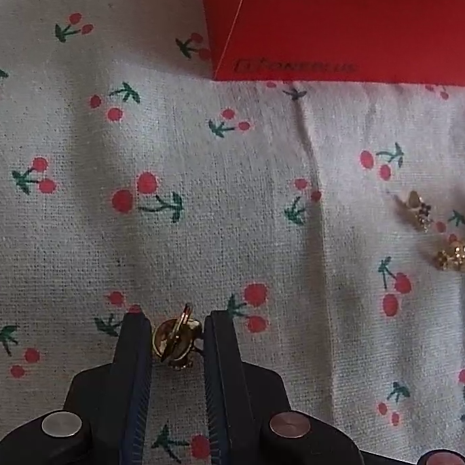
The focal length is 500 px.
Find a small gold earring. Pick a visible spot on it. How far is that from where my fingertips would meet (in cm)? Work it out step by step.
Where the fingertips would meet: at (183, 319), depth: about 13.1 cm
Small gold earring: at (174, 341), depth: about 12.3 cm
Forward = object depth - fingertip depth = 12.3 - 13.1 = -0.8 cm
Right of the fingertips: about -0.2 cm
Down from the fingertips: about 0.4 cm
Total distance = sqrt(forward^2 + right^2 + down^2) = sqrt((-0.8)^2 + (-0.2)^2 + 0.4^2) = 0.9 cm
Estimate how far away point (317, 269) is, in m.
0.14
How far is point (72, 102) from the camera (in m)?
0.14
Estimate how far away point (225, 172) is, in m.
0.14
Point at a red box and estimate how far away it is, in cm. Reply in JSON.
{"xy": [420, 32], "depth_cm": 13.4}
